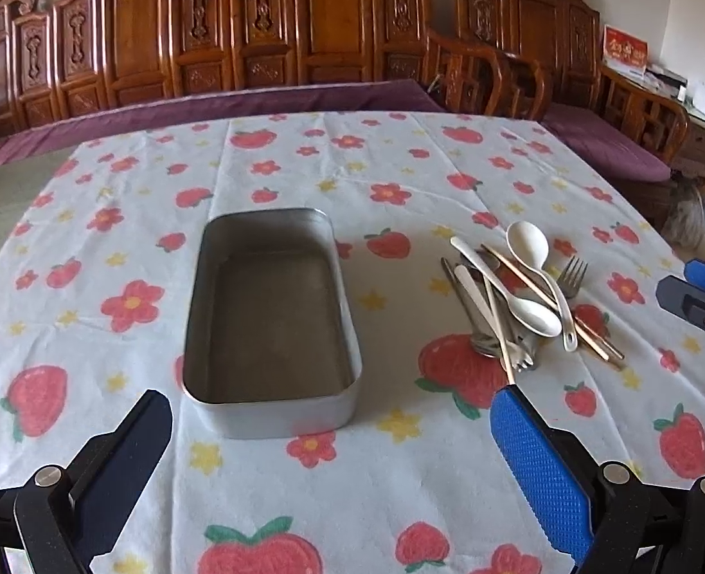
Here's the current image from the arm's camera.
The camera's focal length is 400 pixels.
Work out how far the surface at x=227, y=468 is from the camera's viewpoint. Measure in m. Maybe 0.248 m.
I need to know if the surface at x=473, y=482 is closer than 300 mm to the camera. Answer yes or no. yes
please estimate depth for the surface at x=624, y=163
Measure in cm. Estimated at 94.1 cm.
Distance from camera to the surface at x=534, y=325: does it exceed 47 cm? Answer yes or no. no
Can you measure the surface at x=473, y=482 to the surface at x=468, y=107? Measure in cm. Roughly 101.1 cm in a straight line.
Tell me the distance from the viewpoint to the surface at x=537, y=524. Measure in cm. 22.3 cm, roughly.
